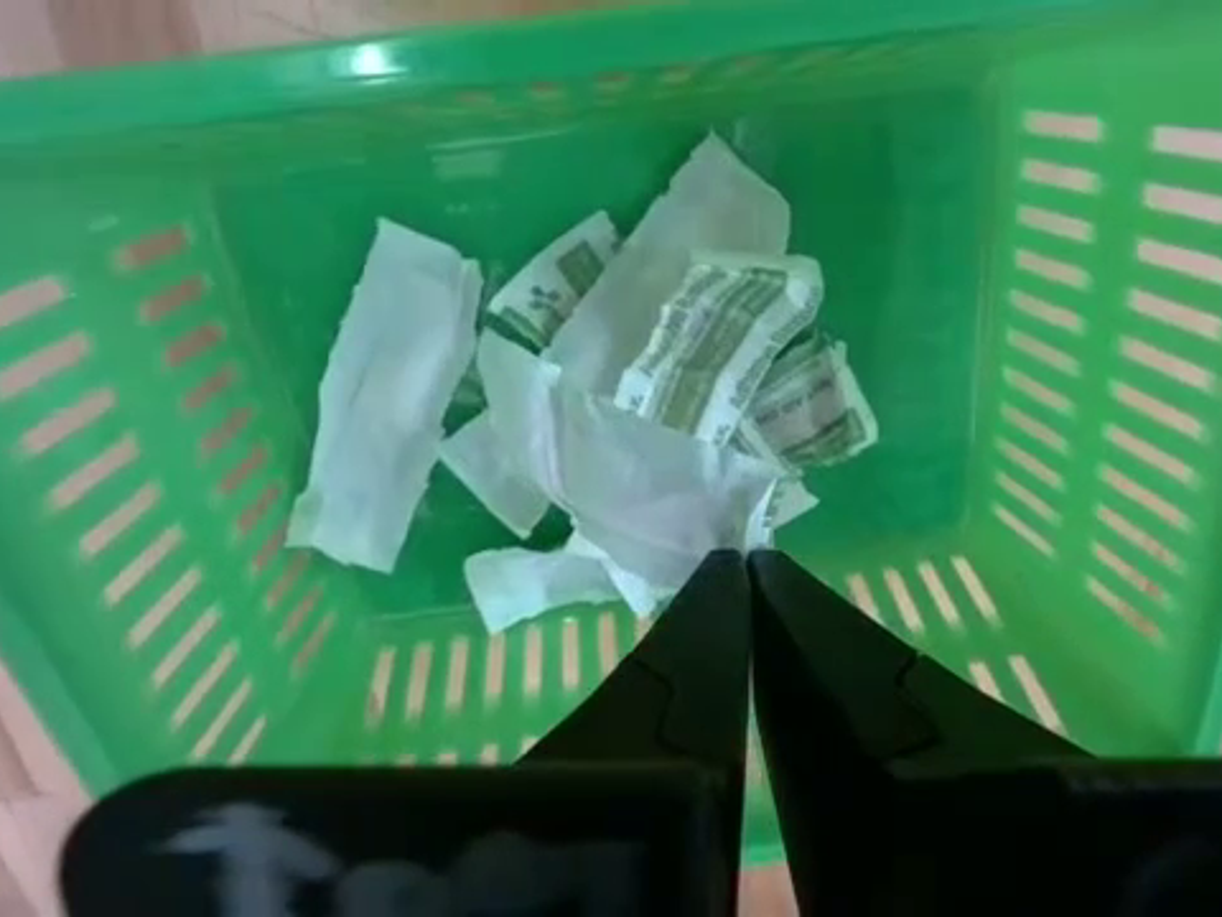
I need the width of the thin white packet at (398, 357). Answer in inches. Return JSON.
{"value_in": 0.8}
